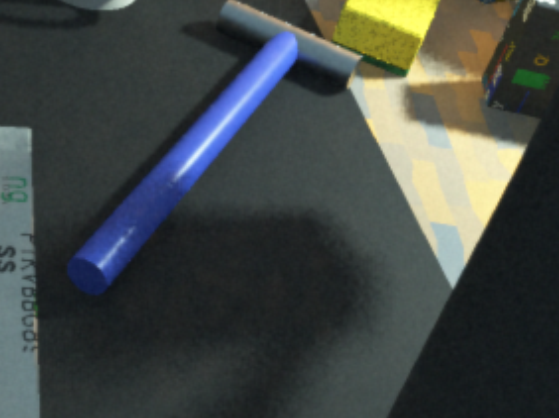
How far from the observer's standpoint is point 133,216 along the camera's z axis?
542 millimetres

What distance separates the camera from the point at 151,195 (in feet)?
1.833

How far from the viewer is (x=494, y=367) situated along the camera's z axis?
0.794ft

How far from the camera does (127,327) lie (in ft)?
1.691
